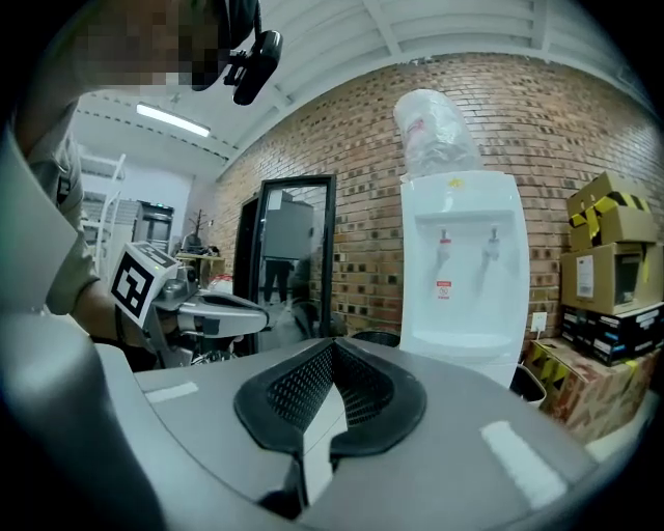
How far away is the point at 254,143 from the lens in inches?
72.98

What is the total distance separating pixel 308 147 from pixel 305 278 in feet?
3.92

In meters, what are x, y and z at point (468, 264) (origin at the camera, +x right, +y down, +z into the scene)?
(0.312, 0.007, 0.300)

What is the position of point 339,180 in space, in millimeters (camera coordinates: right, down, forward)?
(33, -546, 981)

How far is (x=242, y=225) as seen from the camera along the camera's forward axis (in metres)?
0.93

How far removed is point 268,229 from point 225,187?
2548 mm

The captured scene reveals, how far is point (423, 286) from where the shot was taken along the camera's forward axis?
346 millimetres

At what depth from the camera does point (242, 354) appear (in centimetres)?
82.6

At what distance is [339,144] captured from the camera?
100.5 centimetres

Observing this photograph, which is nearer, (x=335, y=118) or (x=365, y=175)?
(x=365, y=175)

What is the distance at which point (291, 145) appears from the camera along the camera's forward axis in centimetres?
132.7

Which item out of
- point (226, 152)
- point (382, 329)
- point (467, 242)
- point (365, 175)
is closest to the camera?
point (467, 242)

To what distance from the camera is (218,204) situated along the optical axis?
2.38 meters

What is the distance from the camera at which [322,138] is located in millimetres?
1108

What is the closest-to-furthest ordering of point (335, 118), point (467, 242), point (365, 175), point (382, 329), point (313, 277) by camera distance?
point (467, 242)
point (313, 277)
point (382, 329)
point (365, 175)
point (335, 118)

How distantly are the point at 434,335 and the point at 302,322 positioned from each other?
1.712 ft

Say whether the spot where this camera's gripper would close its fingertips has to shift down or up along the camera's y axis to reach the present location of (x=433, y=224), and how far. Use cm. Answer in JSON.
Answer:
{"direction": "up", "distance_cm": 14.5}

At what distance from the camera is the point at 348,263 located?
906 mm

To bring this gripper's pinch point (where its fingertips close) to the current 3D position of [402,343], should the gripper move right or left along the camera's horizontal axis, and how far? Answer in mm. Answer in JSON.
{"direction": "right", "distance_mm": 171}

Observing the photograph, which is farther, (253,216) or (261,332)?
(253,216)

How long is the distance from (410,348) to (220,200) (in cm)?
328.1

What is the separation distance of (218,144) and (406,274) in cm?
379.8

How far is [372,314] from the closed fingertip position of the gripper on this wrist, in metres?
0.76

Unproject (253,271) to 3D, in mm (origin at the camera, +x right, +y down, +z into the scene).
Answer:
(-368, 42, 661)

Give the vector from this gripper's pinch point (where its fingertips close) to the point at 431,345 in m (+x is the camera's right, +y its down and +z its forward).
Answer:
(0.224, 0.136, 0.188)

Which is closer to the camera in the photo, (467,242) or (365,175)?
(467,242)

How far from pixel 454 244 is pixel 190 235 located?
3.83 metres
